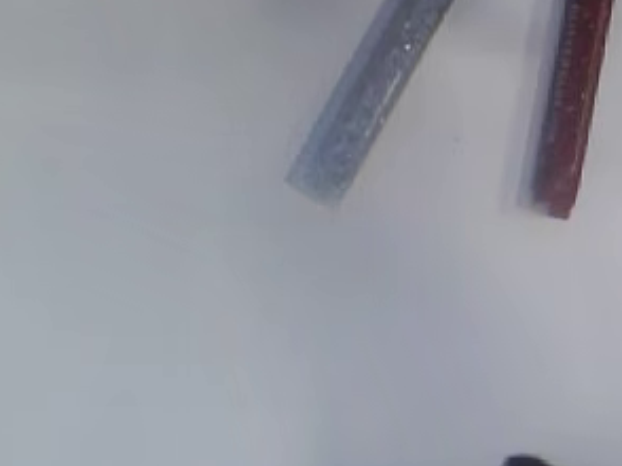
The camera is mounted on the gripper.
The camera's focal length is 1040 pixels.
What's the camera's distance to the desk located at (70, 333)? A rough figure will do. 0.31 m
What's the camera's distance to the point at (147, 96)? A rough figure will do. 0.32 m
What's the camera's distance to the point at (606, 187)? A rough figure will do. 0.37 m
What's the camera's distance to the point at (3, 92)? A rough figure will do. 0.30 m
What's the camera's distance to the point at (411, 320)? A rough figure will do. 0.35 m
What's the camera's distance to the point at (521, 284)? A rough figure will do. 0.36 m
